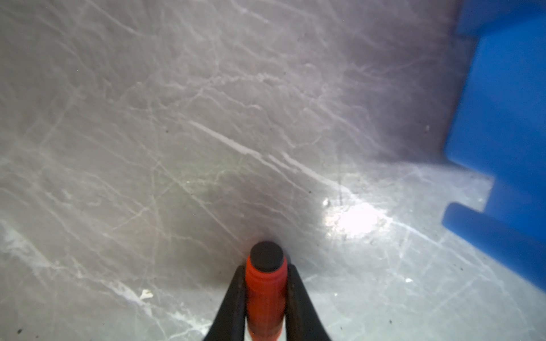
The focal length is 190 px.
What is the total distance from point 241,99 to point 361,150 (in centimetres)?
5.4

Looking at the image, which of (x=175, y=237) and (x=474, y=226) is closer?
(x=474, y=226)

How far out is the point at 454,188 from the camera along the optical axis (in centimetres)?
8.4

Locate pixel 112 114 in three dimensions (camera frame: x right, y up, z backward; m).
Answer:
(-0.066, 0.021, -0.081)

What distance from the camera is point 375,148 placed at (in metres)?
0.081

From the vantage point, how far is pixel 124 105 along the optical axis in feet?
0.262

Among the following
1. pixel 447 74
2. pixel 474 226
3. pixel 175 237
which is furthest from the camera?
pixel 175 237

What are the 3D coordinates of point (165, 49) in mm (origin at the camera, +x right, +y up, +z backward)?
(-40, 43, -74)

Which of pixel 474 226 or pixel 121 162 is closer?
pixel 474 226

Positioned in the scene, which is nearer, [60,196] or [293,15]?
[293,15]

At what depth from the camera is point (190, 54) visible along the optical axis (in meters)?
0.074

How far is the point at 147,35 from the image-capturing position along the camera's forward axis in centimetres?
7.3

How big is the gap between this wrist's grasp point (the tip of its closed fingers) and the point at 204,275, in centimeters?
3.3

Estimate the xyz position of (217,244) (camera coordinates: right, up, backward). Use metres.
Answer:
(-0.026, -0.036, -0.095)

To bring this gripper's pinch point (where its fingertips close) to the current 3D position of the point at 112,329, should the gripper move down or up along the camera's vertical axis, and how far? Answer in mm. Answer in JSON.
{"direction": "down", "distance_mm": 37}

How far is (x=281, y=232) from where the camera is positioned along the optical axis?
93 mm

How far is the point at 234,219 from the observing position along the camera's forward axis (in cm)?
9.2

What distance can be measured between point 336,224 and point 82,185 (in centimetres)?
12.1

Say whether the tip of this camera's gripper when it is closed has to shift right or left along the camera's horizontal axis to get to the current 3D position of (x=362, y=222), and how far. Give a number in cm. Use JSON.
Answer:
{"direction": "right", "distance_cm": 4.5}

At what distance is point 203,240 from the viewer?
0.095m

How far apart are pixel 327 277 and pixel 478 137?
0.081 m

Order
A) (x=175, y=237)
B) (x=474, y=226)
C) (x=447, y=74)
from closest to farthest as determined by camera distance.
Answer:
(x=474, y=226)
(x=447, y=74)
(x=175, y=237)

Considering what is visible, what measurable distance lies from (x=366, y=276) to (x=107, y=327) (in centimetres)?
14.8

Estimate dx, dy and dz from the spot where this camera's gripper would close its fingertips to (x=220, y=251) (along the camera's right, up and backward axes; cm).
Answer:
(-2.3, 1.1, -0.2)

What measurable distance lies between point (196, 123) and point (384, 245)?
4.02 inches

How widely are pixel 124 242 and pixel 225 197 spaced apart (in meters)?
0.057

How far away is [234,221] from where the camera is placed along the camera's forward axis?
92 millimetres
